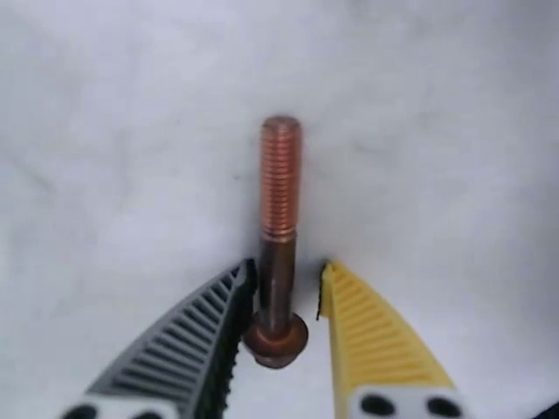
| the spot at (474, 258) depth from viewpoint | 123 mm. |
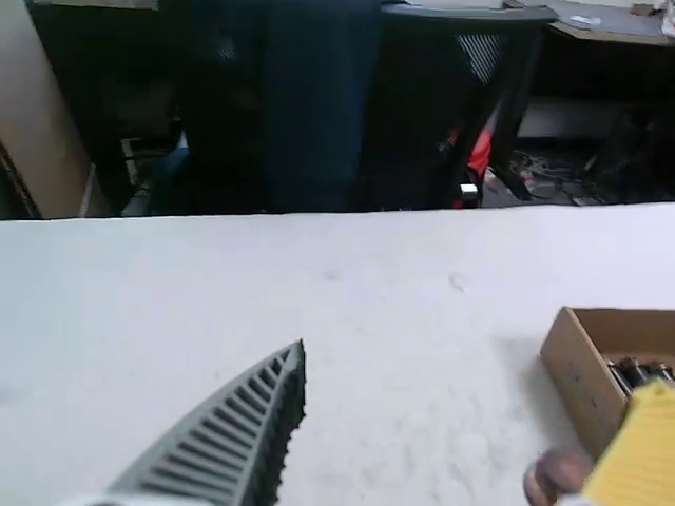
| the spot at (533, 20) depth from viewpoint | 589 mm. |
